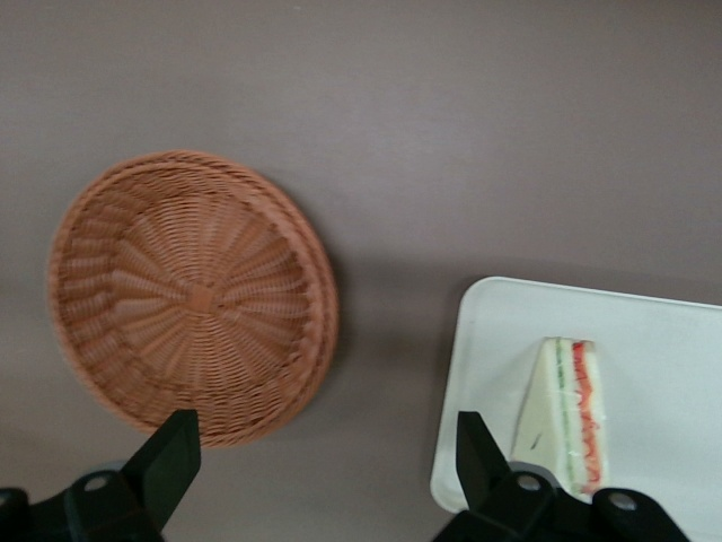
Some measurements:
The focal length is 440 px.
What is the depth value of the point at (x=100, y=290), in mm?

~463 mm

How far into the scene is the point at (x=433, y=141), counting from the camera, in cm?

~42.1 cm

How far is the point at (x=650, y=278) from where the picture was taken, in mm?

~423 mm

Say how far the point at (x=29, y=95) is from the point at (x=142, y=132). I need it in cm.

~12.7 cm

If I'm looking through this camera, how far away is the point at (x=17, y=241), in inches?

~19.1 in

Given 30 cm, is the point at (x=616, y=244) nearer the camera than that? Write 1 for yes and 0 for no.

0

